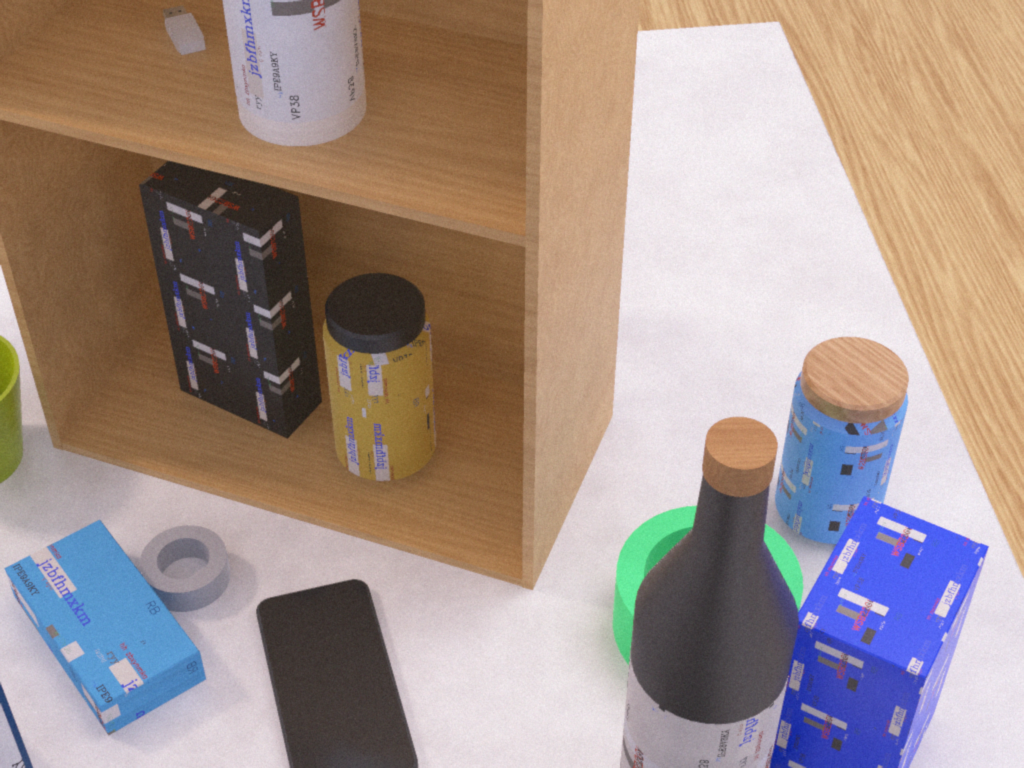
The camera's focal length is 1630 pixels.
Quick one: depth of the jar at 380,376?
976 mm.
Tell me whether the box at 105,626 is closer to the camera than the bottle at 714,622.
No.
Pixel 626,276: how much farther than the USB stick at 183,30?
287 mm.
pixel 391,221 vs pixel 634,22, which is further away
Pixel 391,221.
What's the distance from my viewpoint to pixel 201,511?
1041 mm.
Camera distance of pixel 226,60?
908 mm.
